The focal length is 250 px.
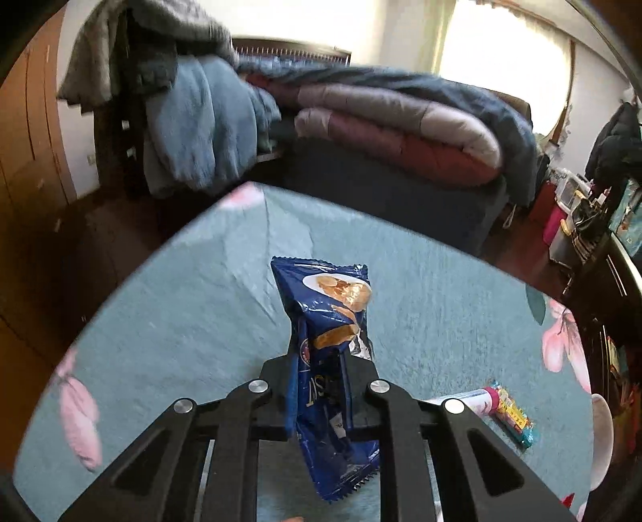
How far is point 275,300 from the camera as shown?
0.201 metres

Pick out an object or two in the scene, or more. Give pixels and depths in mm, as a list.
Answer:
- teal tablecloth [180,320]: 175 mm
- blue biscuit wrapper [326,305]: 106 mm

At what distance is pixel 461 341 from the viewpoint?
0.188 meters

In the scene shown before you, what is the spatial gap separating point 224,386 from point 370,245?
0.667 feet

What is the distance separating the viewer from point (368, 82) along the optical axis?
453mm

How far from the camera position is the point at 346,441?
94 millimetres

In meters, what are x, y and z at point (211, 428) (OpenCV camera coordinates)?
(-0.033, 0.048, 0.061)

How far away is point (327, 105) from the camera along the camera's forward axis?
543 mm

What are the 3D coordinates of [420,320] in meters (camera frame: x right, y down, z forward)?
(0.092, 0.039, 0.202)

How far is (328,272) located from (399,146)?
45.7 cm

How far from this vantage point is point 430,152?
411 mm

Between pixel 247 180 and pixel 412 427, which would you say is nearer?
pixel 412 427

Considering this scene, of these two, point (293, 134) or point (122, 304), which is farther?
point (293, 134)

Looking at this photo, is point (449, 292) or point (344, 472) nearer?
point (344, 472)

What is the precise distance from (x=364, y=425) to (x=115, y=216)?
161.8 centimetres

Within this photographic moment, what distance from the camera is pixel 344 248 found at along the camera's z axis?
25.9 centimetres

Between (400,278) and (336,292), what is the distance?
0.469 feet

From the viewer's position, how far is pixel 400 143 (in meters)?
0.448
